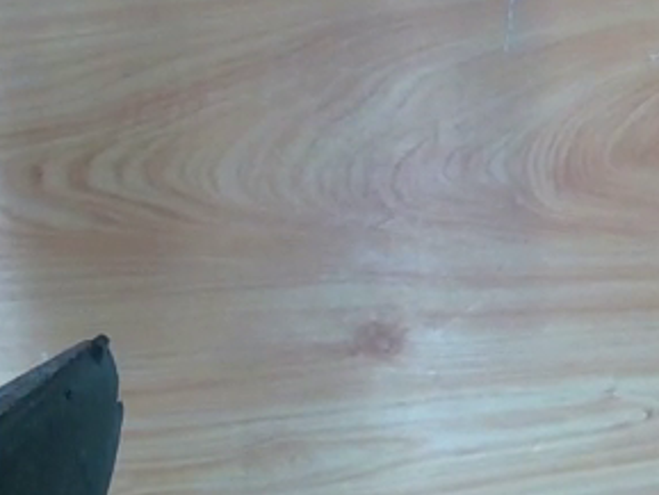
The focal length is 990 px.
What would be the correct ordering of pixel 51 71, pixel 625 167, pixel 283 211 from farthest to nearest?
1. pixel 625 167
2. pixel 283 211
3. pixel 51 71

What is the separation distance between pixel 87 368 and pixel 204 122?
0.479 feet

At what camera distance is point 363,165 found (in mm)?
286

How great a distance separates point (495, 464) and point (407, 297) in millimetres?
65

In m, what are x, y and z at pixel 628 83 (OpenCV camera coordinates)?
(0.093, -0.051, 0.300)

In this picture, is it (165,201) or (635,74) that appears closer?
(165,201)

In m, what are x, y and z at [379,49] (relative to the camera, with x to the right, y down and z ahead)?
(0.015, -0.056, 0.280)

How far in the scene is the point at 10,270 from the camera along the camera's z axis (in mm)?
269

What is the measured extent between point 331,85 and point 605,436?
0.487 ft

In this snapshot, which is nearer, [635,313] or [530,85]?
[530,85]

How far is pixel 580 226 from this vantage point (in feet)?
1.003

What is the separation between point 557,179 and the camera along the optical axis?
0.986 ft

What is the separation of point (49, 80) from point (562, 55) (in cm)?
14.7

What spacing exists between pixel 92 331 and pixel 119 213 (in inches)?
1.33

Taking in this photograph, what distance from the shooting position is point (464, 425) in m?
0.309

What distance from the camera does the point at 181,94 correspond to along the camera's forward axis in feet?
0.886

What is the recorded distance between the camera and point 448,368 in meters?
0.304

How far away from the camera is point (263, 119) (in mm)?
277

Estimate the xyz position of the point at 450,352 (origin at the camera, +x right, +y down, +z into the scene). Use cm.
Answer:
(3.8, 3.2, 30.3)

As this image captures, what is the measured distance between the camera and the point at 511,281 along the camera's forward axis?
0.303 metres

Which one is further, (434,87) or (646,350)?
(646,350)

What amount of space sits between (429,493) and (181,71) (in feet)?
0.492

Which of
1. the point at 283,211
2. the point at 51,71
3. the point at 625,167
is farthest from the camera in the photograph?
the point at 625,167
